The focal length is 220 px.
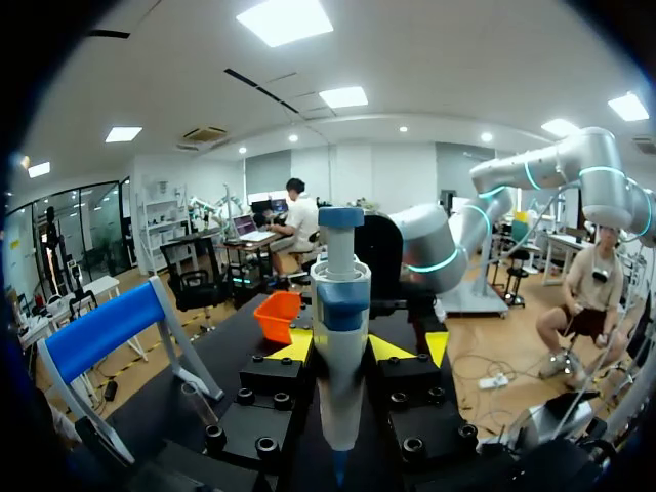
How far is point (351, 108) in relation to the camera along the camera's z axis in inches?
116.15

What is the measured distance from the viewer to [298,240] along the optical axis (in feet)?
8.715

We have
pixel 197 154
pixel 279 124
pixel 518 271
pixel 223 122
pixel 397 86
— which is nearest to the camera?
pixel 518 271

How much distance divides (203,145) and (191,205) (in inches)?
96.99

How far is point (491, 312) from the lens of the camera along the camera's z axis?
1866 mm

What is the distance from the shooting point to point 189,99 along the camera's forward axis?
1.706 m

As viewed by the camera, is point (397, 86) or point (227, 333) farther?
point (397, 86)

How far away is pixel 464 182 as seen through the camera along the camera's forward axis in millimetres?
4467

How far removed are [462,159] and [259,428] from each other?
578.7 cm

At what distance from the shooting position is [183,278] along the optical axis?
1.381 meters

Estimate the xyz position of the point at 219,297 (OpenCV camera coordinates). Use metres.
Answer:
(-0.886, 0.311, 1.438)

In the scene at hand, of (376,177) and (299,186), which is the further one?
(376,177)

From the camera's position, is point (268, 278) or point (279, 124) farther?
point (279, 124)

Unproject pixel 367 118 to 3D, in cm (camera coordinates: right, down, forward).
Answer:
(49.7, -236.0, 316.8)

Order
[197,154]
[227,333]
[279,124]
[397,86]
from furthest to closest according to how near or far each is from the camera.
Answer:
[197,154] → [279,124] → [397,86] → [227,333]

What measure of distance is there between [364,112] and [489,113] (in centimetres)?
215.3

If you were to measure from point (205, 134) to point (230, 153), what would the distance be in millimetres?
1759

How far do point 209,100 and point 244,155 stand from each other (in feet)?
11.644

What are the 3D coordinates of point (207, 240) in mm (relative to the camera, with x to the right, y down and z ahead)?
(-910, -111, 1320)

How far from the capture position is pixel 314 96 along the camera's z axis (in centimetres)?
248.1

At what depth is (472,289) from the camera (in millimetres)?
2199

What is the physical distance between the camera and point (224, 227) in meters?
2.654

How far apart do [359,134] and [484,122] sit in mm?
2685
